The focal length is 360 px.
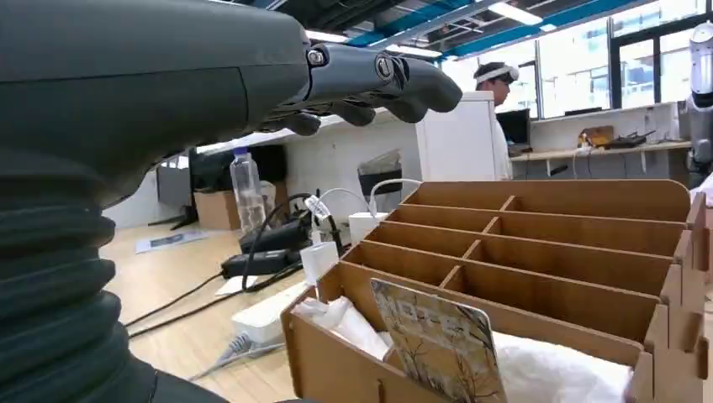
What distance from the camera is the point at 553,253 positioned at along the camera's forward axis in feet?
0.67

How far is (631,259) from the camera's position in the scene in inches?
6.99

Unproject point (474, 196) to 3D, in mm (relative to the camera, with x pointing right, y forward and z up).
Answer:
(92, 295, 6)

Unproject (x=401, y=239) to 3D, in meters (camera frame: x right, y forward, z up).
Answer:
(0.032, 0.293, -0.029)

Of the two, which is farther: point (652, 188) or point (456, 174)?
point (456, 174)

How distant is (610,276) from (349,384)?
153 mm

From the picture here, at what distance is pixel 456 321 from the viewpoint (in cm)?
12.2

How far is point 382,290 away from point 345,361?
8.3 centimetres

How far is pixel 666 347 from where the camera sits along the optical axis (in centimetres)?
14.6

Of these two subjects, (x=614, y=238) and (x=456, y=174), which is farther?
(x=456, y=174)

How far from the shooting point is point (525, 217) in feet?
0.78

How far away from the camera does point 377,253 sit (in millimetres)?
278

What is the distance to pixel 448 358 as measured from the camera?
0.447ft

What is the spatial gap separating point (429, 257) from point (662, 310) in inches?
4.93

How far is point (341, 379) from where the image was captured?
0.21 metres

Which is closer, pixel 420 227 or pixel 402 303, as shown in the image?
pixel 402 303

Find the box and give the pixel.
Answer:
(538, 243)

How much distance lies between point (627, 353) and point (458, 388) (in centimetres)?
6.5
